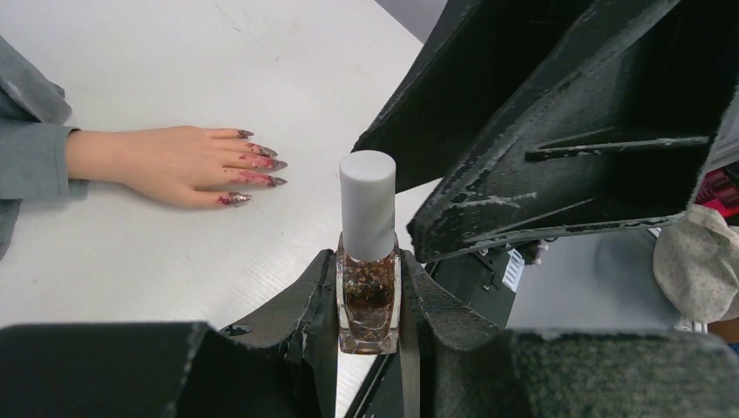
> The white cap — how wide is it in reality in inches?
0.6 in
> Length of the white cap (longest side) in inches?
1.3 in
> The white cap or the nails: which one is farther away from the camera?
the nails
